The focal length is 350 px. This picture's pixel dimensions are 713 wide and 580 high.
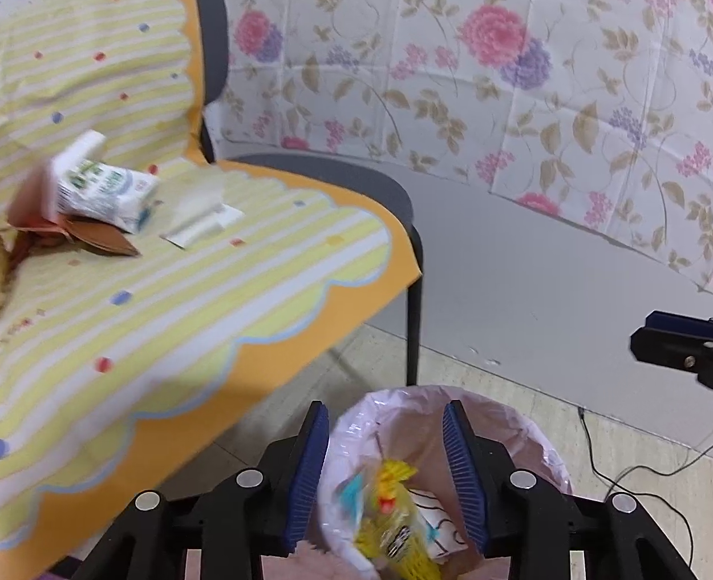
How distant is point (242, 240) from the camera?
26.8 cm

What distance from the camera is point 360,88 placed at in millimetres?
570

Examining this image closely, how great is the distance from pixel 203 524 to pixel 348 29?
0.69 meters

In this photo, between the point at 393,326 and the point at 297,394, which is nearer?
the point at 297,394

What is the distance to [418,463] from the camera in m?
0.44

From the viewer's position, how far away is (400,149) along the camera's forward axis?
60.1 centimetres

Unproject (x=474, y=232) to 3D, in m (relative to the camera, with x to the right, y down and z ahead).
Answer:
(0.213, -0.109, 0.612)

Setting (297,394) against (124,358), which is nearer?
(124,358)

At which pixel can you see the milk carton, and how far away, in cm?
(104, 193), 27.0 cm

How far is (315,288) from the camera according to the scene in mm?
236

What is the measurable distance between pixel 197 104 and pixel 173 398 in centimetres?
45.9

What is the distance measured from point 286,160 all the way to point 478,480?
16.99 inches

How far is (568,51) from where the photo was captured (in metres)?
0.37

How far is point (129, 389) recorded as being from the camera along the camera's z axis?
15.6 centimetres

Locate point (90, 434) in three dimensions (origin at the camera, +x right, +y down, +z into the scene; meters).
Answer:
(-0.142, 0.070, 0.134)

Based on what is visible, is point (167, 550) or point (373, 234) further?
point (373, 234)

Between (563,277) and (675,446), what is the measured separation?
1.992 feet

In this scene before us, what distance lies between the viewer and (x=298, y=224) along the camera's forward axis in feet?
0.94
